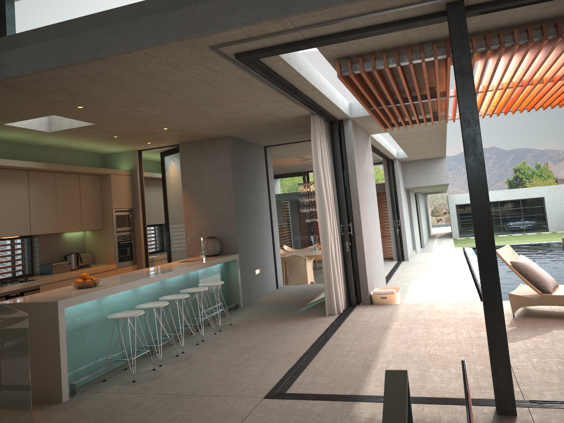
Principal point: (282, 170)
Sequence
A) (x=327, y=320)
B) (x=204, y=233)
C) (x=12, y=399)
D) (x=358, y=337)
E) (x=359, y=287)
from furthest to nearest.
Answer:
(x=204, y=233)
(x=359, y=287)
(x=327, y=320)
(x=358, y=337)
(x=12, y=399)

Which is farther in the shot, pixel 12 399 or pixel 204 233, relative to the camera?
pixel 204 233

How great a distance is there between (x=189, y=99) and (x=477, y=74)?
3297 mm

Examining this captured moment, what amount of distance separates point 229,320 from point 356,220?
2.49 metres

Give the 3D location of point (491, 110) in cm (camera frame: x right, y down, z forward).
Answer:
(322, -92, 748)

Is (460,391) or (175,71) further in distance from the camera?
(175,71)

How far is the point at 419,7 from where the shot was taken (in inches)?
144

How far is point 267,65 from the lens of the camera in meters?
4.73

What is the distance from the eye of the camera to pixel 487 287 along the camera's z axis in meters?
3.41

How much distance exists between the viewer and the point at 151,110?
6128 millimetres

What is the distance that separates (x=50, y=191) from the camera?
750 centimetres

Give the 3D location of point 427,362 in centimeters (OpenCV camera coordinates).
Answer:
(138, 183, 464)

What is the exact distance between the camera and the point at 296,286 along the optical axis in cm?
1002

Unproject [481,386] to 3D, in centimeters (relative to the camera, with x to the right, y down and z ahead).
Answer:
(160, 174, 392)

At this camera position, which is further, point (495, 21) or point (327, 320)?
point (327, 320)

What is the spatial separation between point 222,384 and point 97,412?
1.08 m

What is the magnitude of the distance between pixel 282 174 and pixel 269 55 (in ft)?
44.1

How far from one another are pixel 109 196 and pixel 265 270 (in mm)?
3205

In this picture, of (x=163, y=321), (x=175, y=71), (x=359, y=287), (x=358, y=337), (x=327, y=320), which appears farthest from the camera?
(x=359, y=287)

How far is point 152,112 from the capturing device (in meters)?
6.23

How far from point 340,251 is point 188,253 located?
2.80 m

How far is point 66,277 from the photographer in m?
7.29

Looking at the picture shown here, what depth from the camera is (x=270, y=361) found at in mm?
5070
